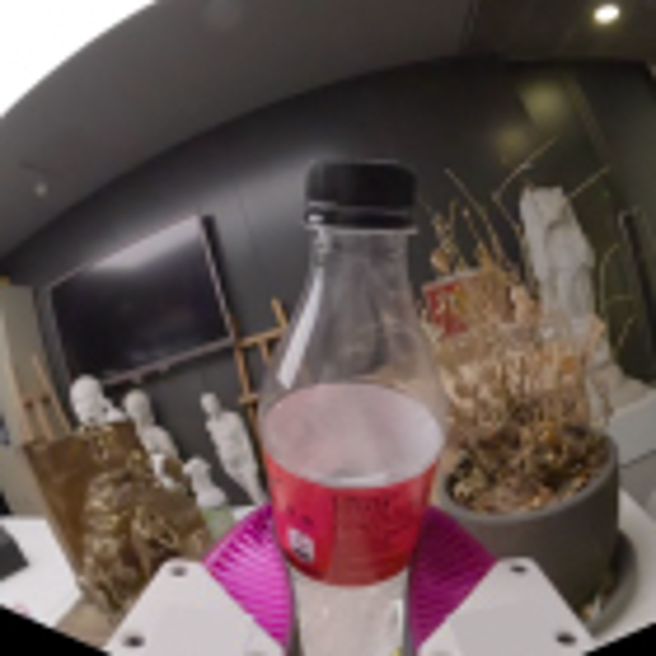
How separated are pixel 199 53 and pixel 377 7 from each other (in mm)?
964

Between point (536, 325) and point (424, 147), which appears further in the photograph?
point (424, 147)

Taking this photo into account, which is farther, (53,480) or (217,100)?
(217,100)

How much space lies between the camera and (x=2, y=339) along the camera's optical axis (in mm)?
2457

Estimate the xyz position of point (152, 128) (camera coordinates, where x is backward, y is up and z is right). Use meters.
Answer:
(-2.260, 1.302, -1.156)

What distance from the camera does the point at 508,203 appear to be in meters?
2.376

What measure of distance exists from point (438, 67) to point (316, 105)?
896 mm

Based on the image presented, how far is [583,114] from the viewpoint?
236.4 cm

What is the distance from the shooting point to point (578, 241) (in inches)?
69.86

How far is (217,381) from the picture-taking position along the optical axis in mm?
2623

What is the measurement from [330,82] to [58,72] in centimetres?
178.0

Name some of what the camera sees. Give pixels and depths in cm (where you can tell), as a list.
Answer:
- dark wall screen (152,302): 259.3 cm
- clear plastic bottle (349,410)

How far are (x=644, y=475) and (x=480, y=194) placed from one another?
6.257ft

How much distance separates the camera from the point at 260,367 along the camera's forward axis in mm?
2584

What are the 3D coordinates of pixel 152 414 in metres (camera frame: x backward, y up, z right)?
(-2.582, -0.580, -1.211)

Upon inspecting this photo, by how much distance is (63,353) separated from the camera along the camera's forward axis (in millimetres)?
2750

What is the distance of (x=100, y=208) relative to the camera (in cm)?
271.9

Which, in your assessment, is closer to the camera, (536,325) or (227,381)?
(536,325)
